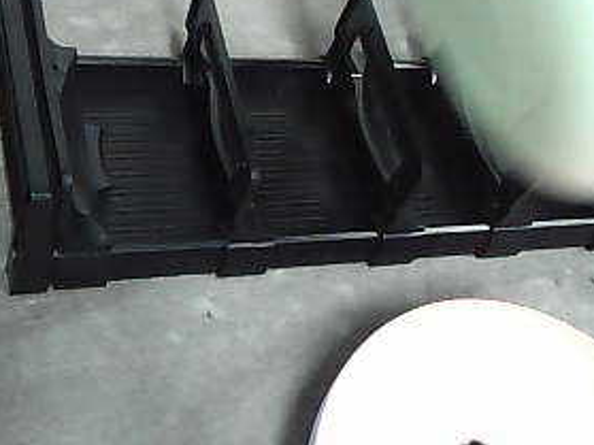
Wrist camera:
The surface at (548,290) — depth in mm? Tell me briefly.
The surface at (548,290) is at a depth of 510 mm.

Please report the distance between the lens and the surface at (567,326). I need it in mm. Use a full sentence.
The estimated depth of the surface at (567,326) from the camera is 460 mm.

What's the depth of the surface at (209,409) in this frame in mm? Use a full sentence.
The surface at (209,409) appears at a camera distance of 410 mm.

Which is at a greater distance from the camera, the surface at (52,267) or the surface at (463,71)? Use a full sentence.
Given the surface at (52,267) and the surface at (463,71), the farther one from the lens is the surface at (52,267).

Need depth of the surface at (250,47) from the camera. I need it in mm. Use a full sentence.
The surface at (250,47) has a depth from the camera of 524 mm.

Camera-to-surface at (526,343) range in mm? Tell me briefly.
The camera depth at the surface at (526,343) is 455 mm.

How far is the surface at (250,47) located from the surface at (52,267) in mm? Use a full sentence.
The surface at (52,267) lies at a distance from the surface at (250,47) of about 185 mm.

